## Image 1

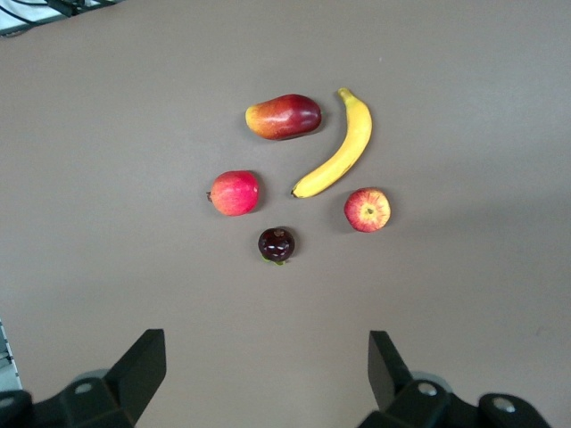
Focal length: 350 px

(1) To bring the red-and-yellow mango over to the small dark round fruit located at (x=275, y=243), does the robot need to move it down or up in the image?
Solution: Down
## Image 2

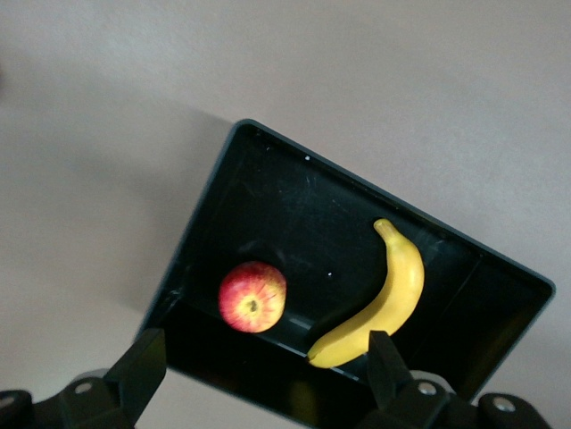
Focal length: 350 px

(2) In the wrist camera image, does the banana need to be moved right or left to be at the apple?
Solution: Left
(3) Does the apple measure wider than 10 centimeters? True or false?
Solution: False
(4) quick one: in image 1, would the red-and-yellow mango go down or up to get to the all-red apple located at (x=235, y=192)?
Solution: Down
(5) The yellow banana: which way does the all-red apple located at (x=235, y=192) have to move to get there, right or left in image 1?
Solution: Right
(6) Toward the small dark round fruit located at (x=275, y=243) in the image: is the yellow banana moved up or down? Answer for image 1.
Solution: Down
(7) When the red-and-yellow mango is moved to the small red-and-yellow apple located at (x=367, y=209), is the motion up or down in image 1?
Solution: Down
